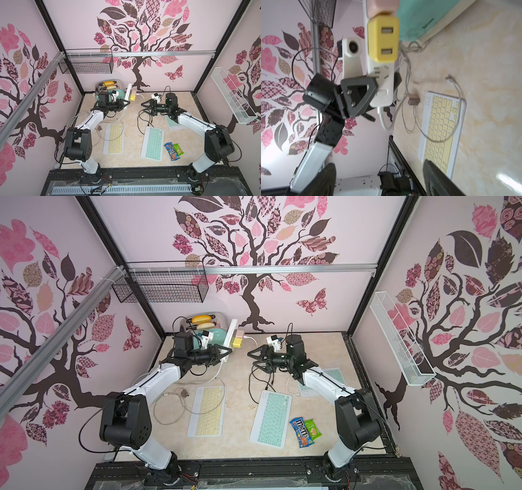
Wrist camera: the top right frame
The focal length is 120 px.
sideways and up-down gripper shift to the yellow square USB charger at (382,39) (inches; positive means right and up)	[0.1, 3.4]
the yellow square USB charger at (382,39) ahead of fingertips along the approach axis (inches)	2.7
